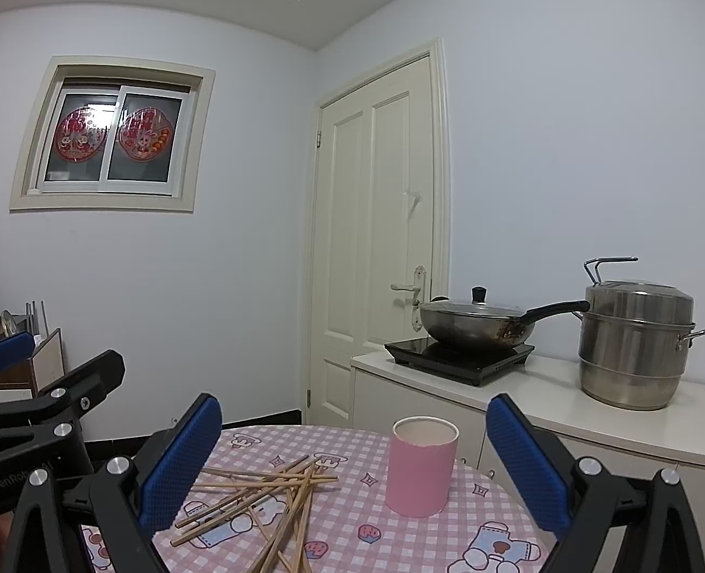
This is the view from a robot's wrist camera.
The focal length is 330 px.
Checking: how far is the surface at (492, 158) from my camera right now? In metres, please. Around 1.028 m.
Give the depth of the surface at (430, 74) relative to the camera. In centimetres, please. I'd estimate 121.1 cm.
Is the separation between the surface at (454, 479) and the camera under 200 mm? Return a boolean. false
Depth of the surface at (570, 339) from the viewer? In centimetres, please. The surface at (570, 339) sits about 83.5 cm away.
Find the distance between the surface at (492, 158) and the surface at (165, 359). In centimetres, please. Looks like 170.1 cm.
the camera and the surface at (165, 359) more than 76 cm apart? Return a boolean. true
